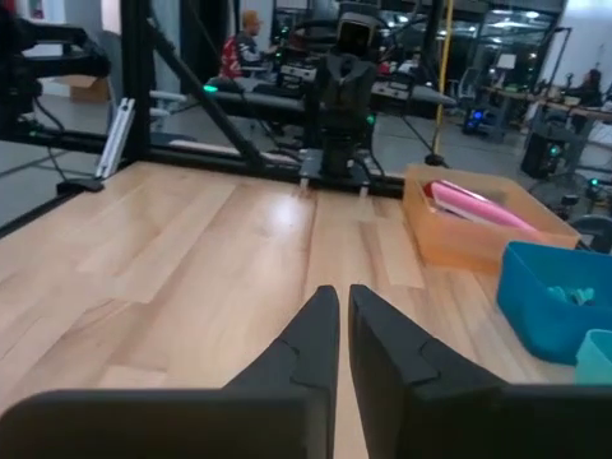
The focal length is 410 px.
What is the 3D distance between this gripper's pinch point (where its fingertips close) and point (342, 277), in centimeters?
36.1

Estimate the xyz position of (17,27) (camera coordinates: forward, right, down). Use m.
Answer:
(0.694, -0.488, -0.341)

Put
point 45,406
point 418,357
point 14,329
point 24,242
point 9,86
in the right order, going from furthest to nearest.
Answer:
point 9,86, point 24,242, point 14,329, point 418,357, point 45,406

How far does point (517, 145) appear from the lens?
16.521 feet

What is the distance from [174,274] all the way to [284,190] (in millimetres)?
324

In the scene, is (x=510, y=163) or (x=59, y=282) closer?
(x=59, y=282)

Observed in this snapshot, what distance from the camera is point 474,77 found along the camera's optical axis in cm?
498.6

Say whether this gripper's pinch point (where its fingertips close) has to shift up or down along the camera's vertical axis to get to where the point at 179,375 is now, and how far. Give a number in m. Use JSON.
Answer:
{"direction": "down", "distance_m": 0.088}

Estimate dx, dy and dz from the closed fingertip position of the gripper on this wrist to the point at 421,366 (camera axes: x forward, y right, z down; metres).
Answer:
(-0.046, 0.007, 0.002)

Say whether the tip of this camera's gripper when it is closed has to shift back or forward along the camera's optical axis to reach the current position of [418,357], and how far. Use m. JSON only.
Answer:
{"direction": "back", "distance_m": 0.043}

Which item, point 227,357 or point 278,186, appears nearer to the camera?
point 227,357

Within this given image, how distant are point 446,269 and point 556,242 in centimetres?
13.2

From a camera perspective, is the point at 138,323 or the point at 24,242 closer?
the point at 138,323

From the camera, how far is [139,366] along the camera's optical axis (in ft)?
1.004

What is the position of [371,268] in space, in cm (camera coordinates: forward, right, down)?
(49.6, 7.9, 4.7)

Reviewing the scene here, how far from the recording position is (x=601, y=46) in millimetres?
4575

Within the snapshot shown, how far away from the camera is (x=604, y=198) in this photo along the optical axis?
12.857 feet

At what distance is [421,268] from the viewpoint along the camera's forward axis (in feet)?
1.684

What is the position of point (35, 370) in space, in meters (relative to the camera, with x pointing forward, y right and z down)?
(0.289, -0.192, 0.100)

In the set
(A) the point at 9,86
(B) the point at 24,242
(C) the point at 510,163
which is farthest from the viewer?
(C) the point at 510,163

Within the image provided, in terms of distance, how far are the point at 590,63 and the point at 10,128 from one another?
5669mm

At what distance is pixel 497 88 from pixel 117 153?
5.098 m

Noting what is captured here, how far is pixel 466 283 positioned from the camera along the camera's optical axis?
494 millimetres

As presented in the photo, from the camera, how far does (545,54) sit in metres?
4.716

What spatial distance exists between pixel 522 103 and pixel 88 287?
18.151 feet

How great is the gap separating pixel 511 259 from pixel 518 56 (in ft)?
17.500

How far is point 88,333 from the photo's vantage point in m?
0.330
